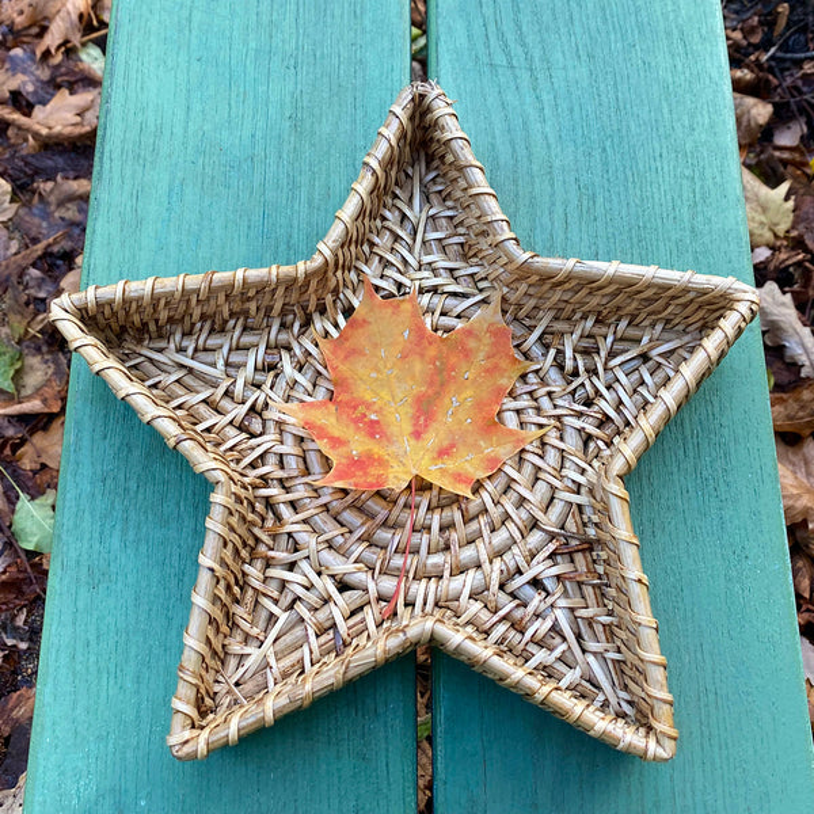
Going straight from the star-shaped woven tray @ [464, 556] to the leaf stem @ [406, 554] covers 1.0 inches.
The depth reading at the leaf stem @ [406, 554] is 18.6 inches.
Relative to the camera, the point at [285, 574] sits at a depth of 18.4 inches.
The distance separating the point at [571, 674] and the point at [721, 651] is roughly 3.4 inches.
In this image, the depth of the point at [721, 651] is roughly 19.6 inches.
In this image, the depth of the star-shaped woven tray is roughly 18.6 inches.
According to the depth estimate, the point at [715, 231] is 21.8 inches from the camera.
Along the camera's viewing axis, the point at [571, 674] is 17.8 inches out.
